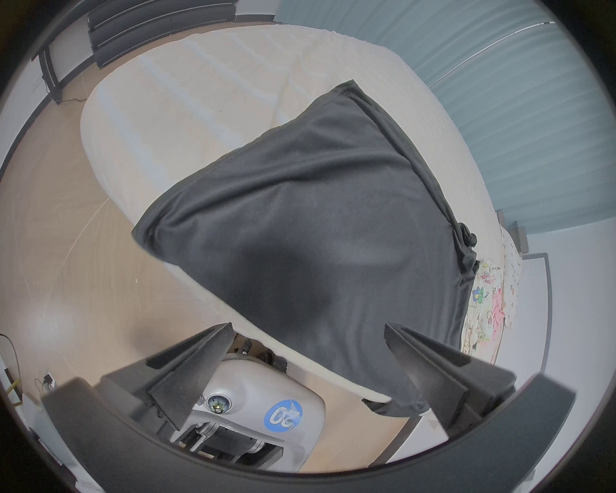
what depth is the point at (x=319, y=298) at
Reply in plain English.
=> That's 6.1 inches.
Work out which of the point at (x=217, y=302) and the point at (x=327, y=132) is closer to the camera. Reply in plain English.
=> It looks like the point at (x=217, y=302) is nearer.
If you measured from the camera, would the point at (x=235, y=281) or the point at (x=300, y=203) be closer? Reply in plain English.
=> The point at (x=235, y=281) is nearer the lens.
